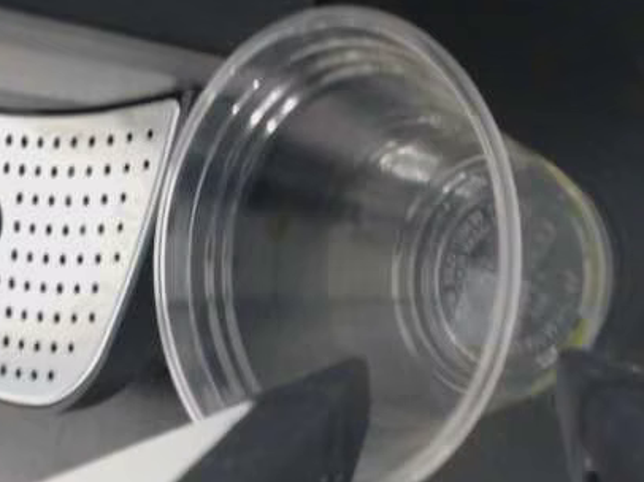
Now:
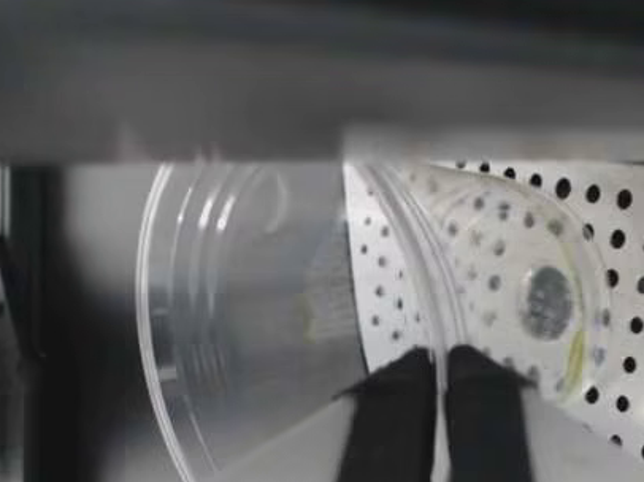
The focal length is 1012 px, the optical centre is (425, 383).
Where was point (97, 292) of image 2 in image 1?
out of view
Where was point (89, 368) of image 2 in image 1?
out of view
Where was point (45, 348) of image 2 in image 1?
out of view
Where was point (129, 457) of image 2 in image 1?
out of view
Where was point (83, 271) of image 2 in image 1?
out of view
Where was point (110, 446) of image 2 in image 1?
out of view
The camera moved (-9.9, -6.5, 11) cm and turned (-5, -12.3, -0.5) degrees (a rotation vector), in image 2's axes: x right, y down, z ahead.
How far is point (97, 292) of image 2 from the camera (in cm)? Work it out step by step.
Match in image 1: out of view, so can't triangulate
Depth by eye ≈ 51.3 cm
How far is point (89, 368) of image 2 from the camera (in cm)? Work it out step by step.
Match in image 1: out of view, so can't triangulate
Depth by eye ≈ 52.7 cm
